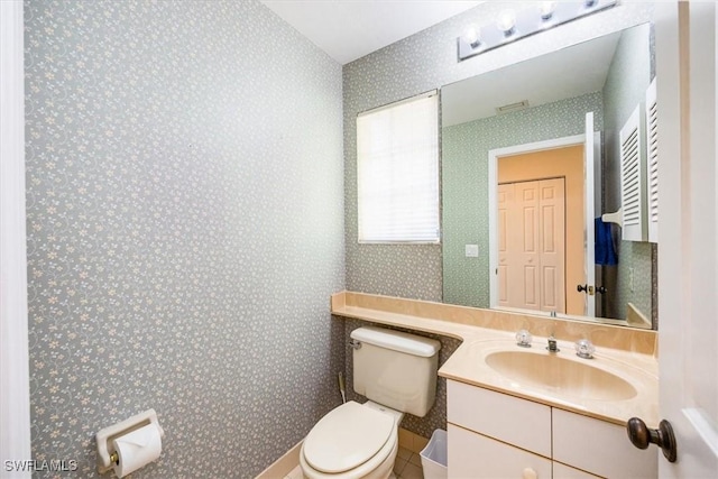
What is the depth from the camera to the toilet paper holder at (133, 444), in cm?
92.7
